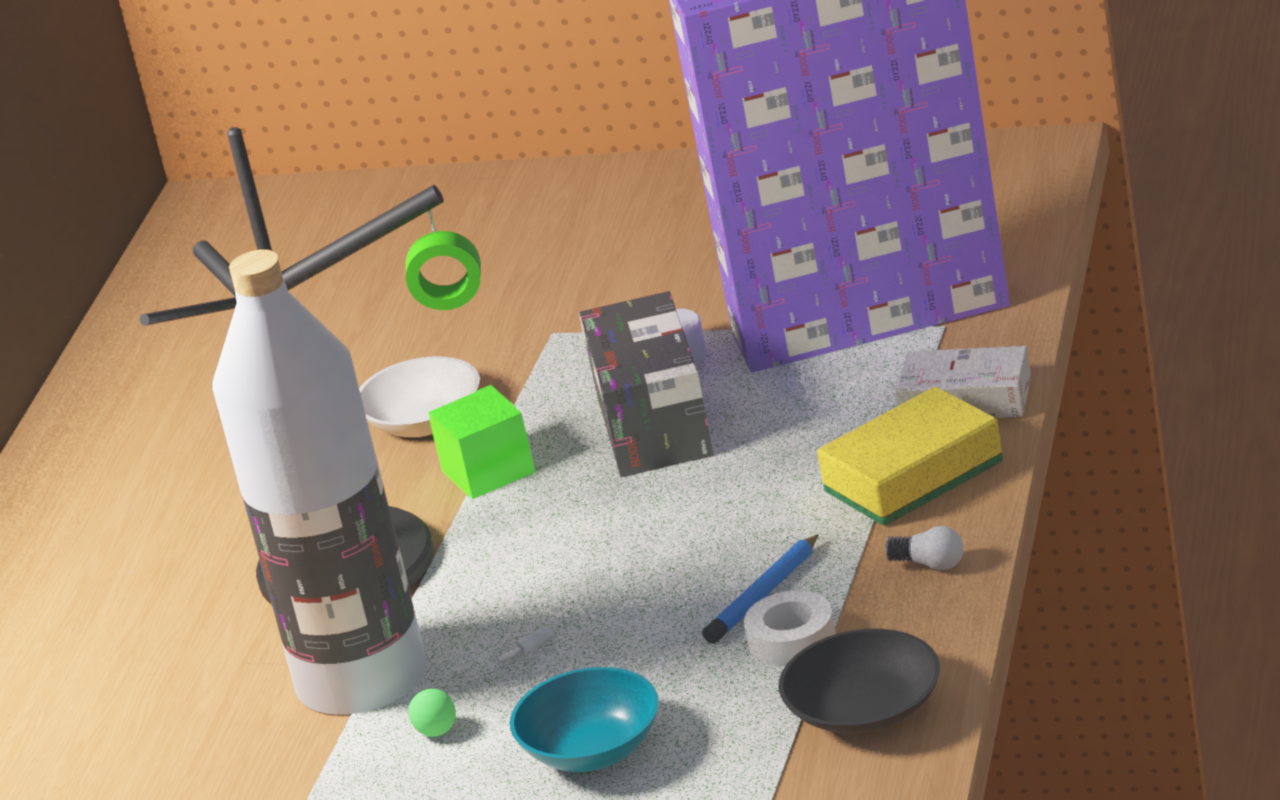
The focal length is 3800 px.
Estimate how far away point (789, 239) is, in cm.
267.6
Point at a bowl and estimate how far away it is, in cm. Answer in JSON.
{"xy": [859, 680], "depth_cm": 237.0}
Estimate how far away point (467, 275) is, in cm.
247.1
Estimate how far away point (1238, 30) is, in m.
4.579
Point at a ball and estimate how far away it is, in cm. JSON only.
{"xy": [432, 712], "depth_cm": 238.8}
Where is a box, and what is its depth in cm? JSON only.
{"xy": [646, 384], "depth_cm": 259.8}
